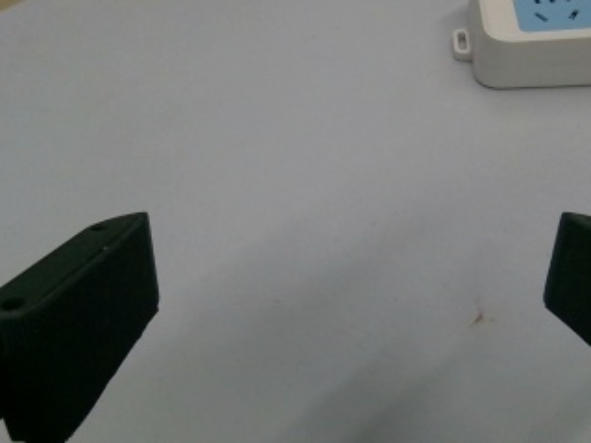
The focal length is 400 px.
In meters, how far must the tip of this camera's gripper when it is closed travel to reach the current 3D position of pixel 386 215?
0.068

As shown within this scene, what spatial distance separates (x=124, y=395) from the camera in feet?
0.520

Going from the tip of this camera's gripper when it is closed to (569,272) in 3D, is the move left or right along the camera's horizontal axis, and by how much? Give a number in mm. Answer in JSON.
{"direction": "right", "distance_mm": 43}

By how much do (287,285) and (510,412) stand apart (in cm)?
9.2

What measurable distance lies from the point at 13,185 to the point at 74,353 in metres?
0.207

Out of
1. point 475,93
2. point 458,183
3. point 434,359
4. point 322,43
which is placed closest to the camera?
point 434,359

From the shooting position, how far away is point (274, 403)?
14.5 centimetres

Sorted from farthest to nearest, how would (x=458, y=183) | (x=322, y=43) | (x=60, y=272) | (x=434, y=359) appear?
(x=322, y=43) → (x=458, y=183) → (x=434, y=359) → (x=60, y=272)

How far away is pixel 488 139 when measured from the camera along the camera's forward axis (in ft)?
0.604

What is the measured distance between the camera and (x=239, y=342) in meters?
0.160

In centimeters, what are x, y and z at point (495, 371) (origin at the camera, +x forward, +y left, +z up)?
(13.5, -7.0, -5.2)

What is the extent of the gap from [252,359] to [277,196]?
0.246ft

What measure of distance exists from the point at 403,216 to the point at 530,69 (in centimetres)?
9.7

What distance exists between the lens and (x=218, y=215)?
0.193 meters

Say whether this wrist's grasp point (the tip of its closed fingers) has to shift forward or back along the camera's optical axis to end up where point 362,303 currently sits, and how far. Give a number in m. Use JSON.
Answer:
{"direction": "forward", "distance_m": 0.046}

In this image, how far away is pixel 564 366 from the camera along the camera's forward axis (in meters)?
0.131

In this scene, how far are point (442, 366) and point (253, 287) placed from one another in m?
0.080

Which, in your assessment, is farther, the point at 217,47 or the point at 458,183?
the point at 217,47

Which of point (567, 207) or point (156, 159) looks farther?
point (156, 159)

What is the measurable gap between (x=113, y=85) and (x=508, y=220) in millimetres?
244

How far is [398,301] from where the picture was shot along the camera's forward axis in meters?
0.154

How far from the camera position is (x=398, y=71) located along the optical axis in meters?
0.220

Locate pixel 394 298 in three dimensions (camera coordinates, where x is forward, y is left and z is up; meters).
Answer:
(0.155, -0.039, -0.030)

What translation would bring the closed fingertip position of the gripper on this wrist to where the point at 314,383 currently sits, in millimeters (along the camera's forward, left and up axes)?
(35, 10, -57)

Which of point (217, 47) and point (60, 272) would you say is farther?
point (217, 47)

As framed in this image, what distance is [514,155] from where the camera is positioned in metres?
0.177

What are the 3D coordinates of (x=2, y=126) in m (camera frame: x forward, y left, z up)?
(0.261, 0.182, 0.059)
